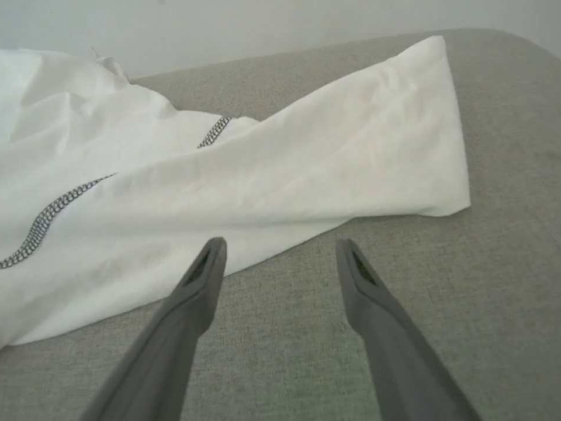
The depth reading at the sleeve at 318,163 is 168 mm.
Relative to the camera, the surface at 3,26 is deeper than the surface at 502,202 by 211 mm.
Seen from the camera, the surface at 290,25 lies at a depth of 404 mm.
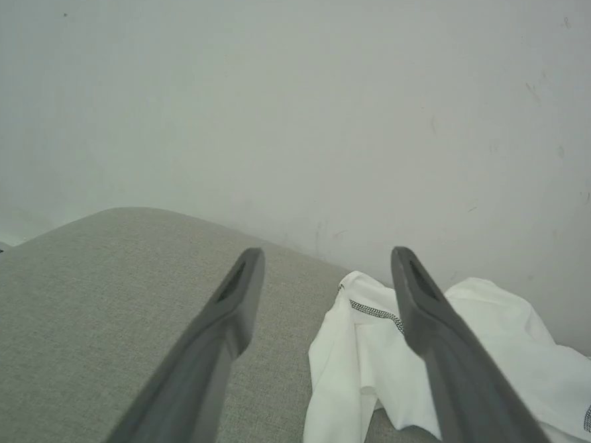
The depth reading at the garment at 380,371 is 275 mm.
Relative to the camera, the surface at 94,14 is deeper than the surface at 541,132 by 105 mm.
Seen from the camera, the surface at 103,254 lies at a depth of 372 mm.
